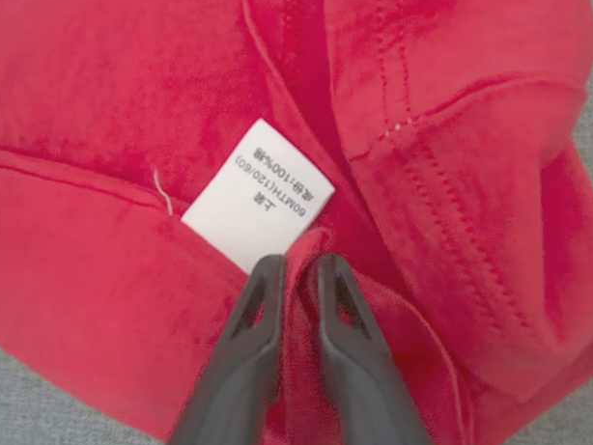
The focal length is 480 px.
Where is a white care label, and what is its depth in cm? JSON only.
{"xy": [260, 203], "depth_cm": 11.3}
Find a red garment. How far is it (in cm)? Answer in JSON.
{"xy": [2, 39], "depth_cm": 13.9}
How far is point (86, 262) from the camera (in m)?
0.12
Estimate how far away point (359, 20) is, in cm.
10.5
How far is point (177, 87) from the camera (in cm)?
13.0
